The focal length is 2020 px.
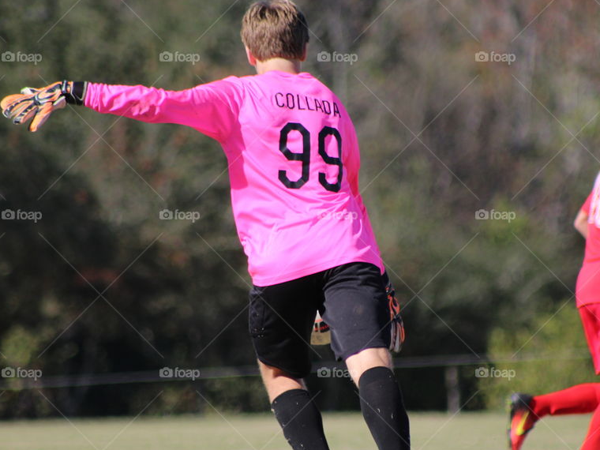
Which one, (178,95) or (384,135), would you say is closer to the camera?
(178,95)

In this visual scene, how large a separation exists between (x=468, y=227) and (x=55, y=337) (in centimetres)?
1728

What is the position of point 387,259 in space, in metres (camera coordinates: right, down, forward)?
(2.07, 0.82, 47.85)

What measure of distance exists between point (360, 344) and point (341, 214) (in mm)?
546

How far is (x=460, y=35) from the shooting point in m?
73.0

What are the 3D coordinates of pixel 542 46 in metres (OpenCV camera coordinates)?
(8.18, -6.00, 67.87)

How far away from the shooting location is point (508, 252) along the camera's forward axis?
49601 mm

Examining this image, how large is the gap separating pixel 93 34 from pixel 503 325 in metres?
13.3

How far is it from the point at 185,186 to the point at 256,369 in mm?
7090

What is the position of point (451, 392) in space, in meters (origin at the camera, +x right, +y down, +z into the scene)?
(3.19, 3.52, 42.33)

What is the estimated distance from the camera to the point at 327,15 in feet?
218

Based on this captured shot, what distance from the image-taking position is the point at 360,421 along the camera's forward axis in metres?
29.3

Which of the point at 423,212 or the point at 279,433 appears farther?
the point at 423,212

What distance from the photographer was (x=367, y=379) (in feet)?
24.6

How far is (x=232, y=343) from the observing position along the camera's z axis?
4670cm

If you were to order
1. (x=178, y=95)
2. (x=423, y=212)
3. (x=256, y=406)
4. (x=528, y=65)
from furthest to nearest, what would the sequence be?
(x=528, y=65) → (x=423, y=212) → (x=256, y=406) → (x=178, y=95)

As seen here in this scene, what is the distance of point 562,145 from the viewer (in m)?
56.4

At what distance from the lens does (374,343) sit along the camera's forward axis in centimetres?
754

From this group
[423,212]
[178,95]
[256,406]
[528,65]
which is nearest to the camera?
[178,95]

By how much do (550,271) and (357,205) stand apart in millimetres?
37022

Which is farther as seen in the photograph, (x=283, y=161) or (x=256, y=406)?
(x=256, y=406)

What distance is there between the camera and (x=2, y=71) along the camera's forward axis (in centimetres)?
4337

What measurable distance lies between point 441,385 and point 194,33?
1637 cm
